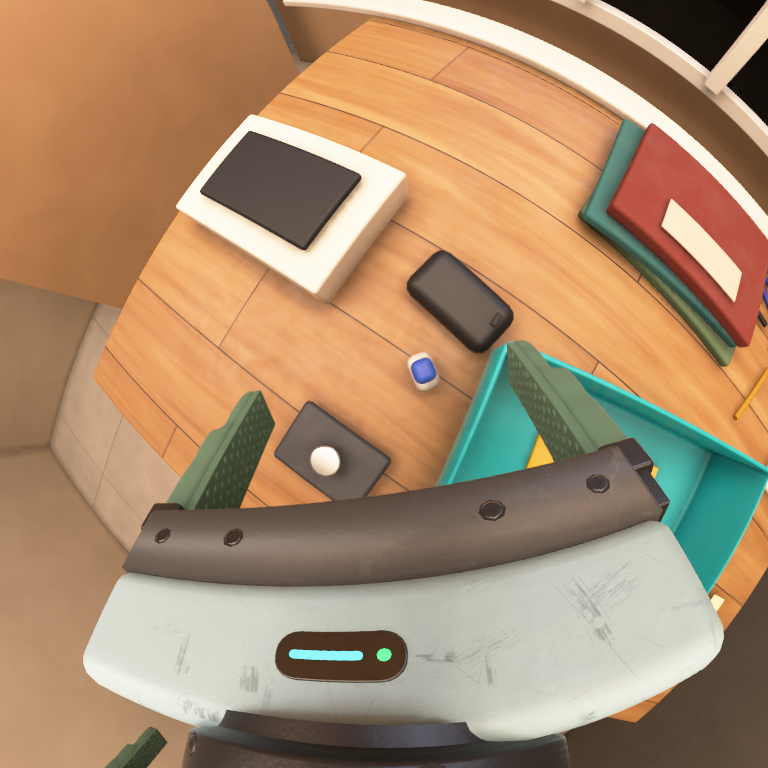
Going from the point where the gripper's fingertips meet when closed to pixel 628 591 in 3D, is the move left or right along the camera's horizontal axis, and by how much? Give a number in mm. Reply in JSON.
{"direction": "right", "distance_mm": 34}

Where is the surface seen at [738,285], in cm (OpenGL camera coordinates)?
(50.5, 14.0, -30.1)

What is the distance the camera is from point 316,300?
446 millimetres

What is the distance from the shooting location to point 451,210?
16.82 inches

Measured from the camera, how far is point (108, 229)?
90.7cm

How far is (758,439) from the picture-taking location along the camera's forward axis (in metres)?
0.36

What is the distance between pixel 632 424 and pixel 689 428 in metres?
0.12

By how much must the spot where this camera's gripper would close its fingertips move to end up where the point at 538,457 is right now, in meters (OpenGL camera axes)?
(0.180, -0.085, -0.223)

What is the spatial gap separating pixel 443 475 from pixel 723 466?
0.38 metres

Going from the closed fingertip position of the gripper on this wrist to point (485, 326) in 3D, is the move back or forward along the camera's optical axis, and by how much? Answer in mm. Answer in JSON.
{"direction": "forward", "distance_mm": 234}

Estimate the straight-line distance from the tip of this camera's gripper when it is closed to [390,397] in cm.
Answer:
28.2

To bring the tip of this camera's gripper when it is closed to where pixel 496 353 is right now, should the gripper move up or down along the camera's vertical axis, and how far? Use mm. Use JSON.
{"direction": "up", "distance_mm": 29}

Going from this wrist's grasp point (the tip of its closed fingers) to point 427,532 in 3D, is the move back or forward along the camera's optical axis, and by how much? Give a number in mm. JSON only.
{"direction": "back", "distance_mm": 97}

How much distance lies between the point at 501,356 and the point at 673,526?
38.2 centimetres

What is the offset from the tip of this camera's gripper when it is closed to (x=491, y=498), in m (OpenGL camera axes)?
(0.019, -0.020, 0.094)

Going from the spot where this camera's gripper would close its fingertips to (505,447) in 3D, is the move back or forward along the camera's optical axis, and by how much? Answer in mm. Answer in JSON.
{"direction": "forward", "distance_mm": 239}

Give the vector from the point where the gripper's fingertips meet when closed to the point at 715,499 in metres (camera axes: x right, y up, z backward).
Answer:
(0.418, -0.145, -0.130)

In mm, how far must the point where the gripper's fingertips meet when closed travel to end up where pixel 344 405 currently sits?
293

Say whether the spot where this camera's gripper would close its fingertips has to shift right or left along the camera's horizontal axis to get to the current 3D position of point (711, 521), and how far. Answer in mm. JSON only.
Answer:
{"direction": "right", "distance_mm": 406}

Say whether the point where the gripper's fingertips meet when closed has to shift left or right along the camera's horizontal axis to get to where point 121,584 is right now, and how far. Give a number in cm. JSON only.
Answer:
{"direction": "left", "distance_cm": 5.5}
